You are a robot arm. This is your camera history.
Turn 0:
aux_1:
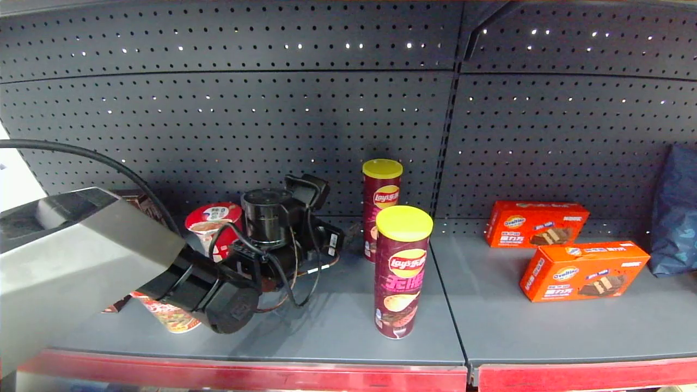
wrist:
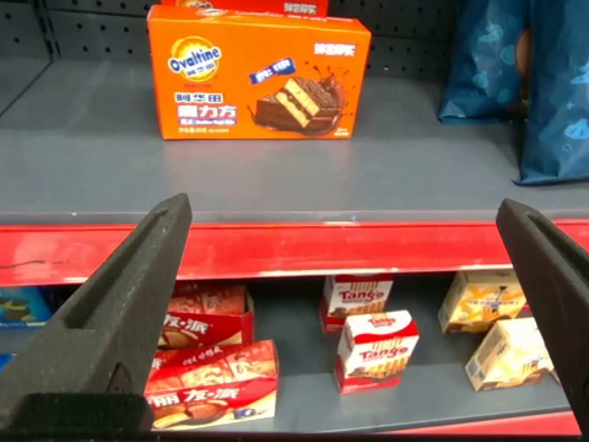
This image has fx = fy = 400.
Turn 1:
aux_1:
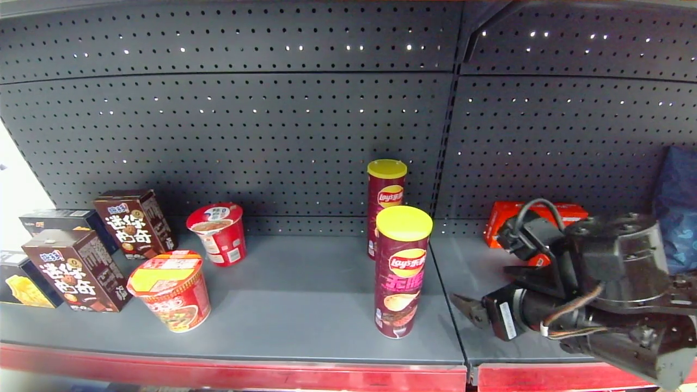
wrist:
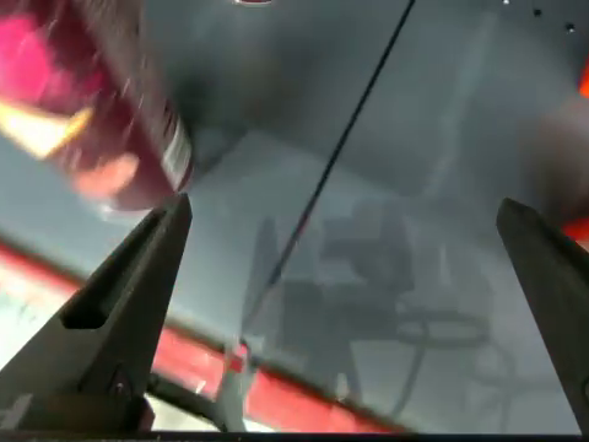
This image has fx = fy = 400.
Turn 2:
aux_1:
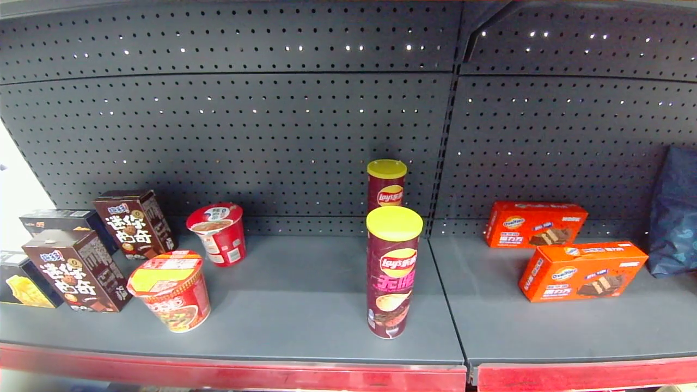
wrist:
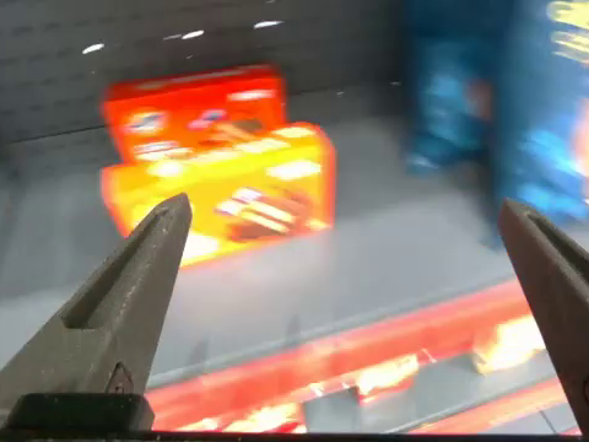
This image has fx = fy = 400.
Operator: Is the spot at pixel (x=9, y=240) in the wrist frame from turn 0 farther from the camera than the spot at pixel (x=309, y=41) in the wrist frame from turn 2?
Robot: no
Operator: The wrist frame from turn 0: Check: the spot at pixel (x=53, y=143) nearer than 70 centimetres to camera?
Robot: yes
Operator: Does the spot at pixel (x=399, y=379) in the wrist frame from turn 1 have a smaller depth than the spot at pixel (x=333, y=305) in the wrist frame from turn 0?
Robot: yes
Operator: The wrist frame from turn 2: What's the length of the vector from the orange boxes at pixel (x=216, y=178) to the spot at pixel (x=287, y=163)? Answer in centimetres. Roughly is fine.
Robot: about 6 centimetres
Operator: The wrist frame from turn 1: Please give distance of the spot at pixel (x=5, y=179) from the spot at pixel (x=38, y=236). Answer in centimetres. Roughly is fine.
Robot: about 4 centimetres
